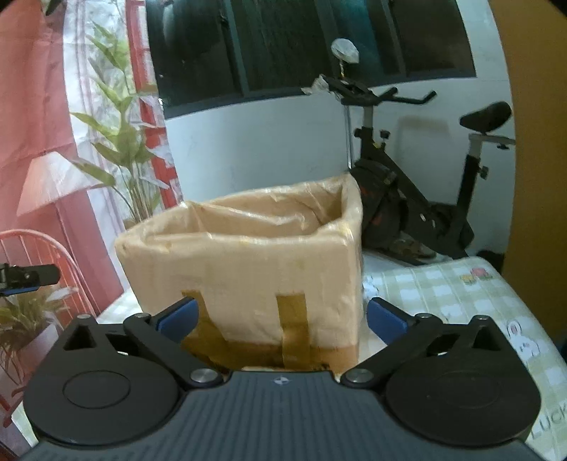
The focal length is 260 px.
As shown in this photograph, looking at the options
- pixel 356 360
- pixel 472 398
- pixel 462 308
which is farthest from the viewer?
pixel 462 308

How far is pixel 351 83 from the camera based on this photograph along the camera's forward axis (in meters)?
1.21

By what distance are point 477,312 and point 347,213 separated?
1.044ft

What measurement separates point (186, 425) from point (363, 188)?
1.43 metres

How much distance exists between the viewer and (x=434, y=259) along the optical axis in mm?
1299

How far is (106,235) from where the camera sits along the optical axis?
2.050 ft

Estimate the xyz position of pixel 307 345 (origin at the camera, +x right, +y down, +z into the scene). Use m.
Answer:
(0.026, 0.115, 0.256)

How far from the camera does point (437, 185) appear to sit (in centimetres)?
123.0

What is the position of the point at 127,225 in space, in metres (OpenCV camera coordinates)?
(-0.464, -0.029, 0.701)

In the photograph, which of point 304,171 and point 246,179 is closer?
point 246,179

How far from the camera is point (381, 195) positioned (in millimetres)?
1263

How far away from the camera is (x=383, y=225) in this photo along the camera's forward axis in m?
1.35

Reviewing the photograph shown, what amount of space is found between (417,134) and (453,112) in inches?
10.23

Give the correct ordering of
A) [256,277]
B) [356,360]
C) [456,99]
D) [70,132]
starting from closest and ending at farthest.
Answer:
1. [256,277]
2. [356,360]
3. [70,132]
4. [456,99]

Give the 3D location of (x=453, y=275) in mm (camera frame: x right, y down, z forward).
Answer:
(346, 82, 447)

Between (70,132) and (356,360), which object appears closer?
(356,360)

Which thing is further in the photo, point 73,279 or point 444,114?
point 444,114

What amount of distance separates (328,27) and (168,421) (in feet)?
6.96

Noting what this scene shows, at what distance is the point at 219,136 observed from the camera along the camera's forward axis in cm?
122.8

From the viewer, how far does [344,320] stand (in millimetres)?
236

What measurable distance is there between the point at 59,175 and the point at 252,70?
1290mm

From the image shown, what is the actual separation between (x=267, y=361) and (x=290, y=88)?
1613 millimetres

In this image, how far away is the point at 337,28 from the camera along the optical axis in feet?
4.81
